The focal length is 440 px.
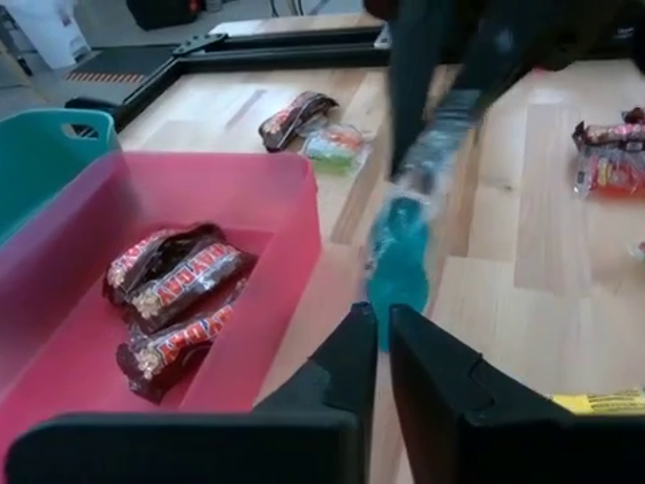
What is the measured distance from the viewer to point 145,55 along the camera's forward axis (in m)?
3.463

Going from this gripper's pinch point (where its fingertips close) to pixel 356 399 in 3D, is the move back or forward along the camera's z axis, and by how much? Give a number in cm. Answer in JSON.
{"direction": "back", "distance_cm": 4.8}

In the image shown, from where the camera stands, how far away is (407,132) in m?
0.112

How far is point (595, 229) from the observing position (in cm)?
27.7

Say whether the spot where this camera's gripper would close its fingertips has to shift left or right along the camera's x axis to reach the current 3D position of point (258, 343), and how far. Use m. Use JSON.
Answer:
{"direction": "left", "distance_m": 0.050}

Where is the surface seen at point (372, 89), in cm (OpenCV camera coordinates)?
(5.5, -16.6, 47.2)

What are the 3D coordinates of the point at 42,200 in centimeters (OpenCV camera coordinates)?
(-27.4, -4.0, 43.6)

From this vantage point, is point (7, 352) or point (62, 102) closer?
point (7, 352)

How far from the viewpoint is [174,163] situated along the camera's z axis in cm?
33.1

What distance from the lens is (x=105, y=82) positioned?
3.250 metres

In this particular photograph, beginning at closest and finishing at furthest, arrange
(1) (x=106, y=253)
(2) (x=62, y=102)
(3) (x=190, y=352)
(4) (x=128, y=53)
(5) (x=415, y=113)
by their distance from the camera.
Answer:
(5) (x=415, y=113), (3) (x=190, y=352), (1) (x=106, y=253), (2) (x=62, y=102), (4) (x=128, y=53)

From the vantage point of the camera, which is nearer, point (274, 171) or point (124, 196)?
point (274, 171)

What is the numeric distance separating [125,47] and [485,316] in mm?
4211

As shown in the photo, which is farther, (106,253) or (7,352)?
(106,253)

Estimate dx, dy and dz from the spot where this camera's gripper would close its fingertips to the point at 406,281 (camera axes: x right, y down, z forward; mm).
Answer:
(7, -10, 4)

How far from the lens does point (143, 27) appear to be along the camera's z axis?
12.659ft

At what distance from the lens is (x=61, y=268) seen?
0.319m

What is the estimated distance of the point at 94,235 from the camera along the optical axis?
13.46 inches

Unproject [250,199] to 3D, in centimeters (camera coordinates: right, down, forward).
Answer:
(-5.4, -3.2, 33.2)

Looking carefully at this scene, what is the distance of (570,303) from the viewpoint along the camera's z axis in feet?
0.800

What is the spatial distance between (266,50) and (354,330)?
55.6 centimetres

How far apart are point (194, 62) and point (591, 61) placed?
1.576ft

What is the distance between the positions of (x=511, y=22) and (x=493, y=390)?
93mm

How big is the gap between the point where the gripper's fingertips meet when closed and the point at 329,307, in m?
0.173

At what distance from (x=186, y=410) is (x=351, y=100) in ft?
1.213

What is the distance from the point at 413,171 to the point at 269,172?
0.206 metres

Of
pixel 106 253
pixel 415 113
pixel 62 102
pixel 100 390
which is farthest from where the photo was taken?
pixel 62 102
